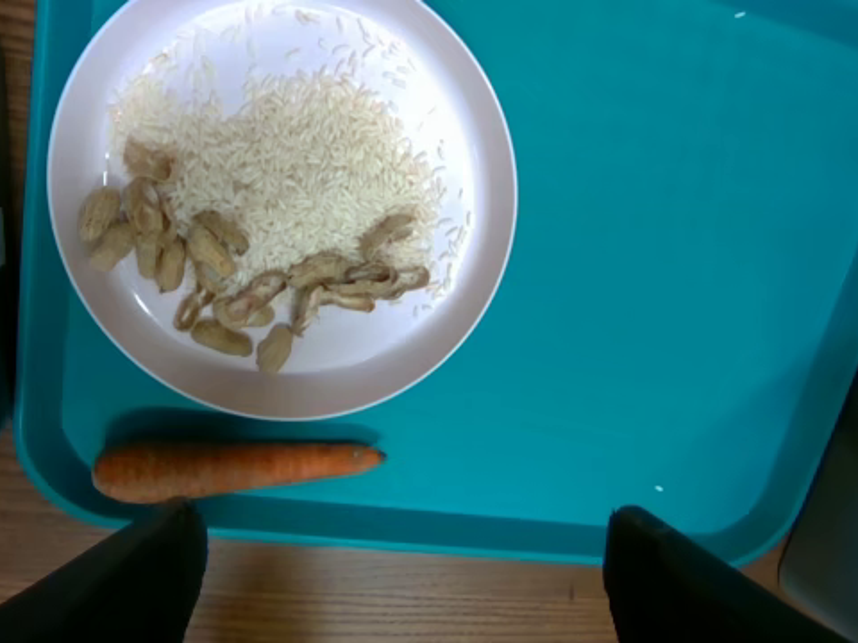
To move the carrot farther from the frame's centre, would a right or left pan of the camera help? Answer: Right.
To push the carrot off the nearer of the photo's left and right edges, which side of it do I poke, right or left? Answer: Right.
